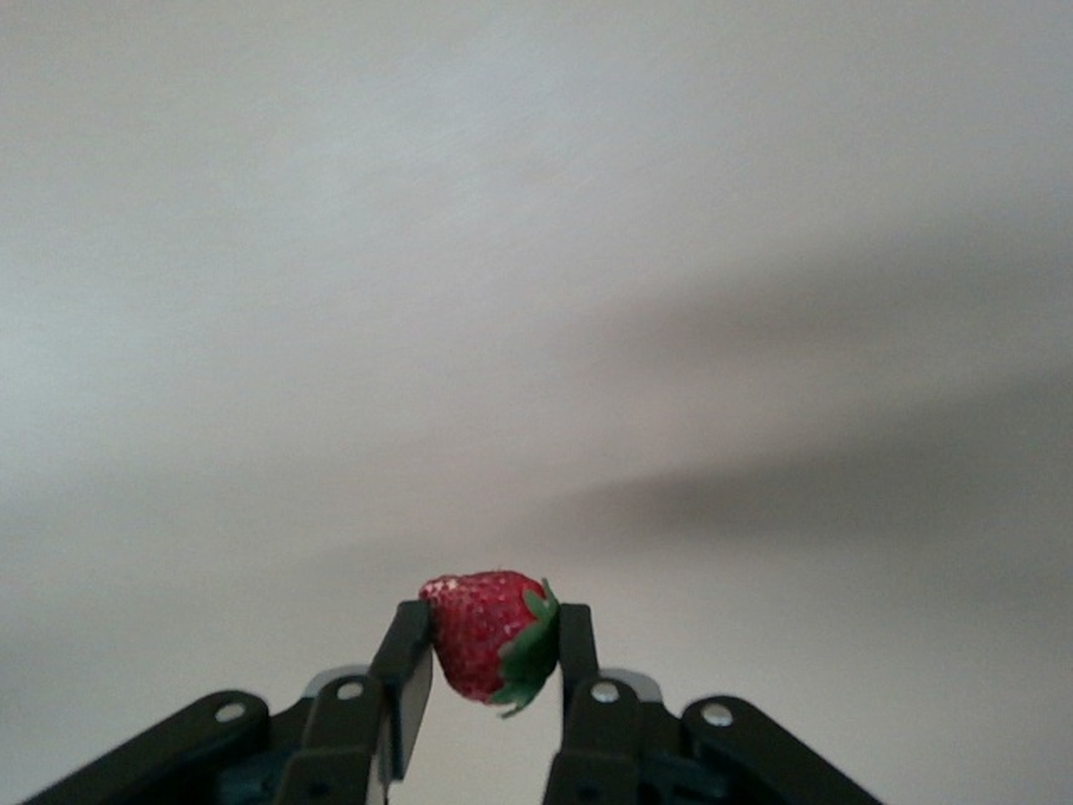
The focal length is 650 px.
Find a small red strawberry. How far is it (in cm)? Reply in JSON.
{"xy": [493, 616], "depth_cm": 15.1}
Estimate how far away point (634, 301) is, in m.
0.239
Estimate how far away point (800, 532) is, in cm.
25.0
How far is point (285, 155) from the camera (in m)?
0.249
